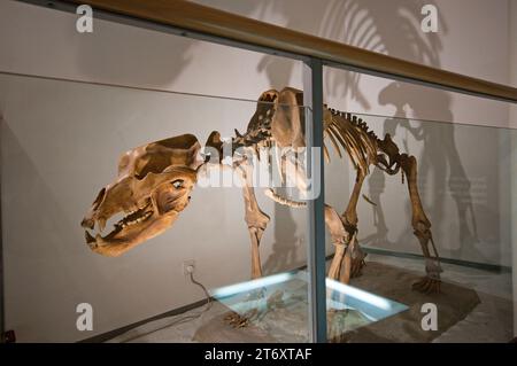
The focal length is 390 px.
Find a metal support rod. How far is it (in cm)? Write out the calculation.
Location: (317, 196)
Edges: (313, 59), (317, 341)
Size in pixels = √((317 - 313)² + (341 - 59)²) = 282 px
Physical size ≈ 102.2 cm
Depth = focal length × physical size / size in pixels = 390 × 102.2 / 282 = 141.3 cm
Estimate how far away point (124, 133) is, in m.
1.130
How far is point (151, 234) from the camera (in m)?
1.224
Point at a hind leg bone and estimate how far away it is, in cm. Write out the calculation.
Location: (422, 230)
Edges: (406, 154), (433, 291)
Size in pixels = √((433 - 406)² + (291 - 154)²) = 140 px
Physical size ≈ 81.0 cm
Depth = focal length × physical size / size in pixels = 390 × 81.0 / 140 = 225.6 cm
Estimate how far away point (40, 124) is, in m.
1.028
